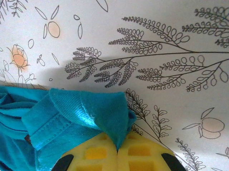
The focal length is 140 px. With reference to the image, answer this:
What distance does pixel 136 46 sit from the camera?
0.066 m

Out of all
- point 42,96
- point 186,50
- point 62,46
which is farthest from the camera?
point 42,96

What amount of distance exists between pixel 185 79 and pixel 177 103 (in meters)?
0.013

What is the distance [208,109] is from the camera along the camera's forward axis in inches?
2.54

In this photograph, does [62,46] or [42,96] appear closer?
[62,46]

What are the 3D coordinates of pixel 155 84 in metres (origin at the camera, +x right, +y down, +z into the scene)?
(0.020, -0.001, 0.070)

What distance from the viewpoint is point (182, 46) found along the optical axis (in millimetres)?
58

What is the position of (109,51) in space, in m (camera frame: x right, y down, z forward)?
(-0.003, -0.018, 0.073)

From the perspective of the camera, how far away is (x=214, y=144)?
2.79 inches

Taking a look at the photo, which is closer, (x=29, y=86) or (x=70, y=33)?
(x=70, y=33)

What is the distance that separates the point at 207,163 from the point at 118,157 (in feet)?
0.179

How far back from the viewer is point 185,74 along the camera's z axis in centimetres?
6.2

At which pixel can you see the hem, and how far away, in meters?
(108,114), 0.072 meters

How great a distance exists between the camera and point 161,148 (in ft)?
0.219

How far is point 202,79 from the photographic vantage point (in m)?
0.060

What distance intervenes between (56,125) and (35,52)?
0.053 m

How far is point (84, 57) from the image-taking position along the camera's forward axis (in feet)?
0.265

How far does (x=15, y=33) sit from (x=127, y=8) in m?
0.083
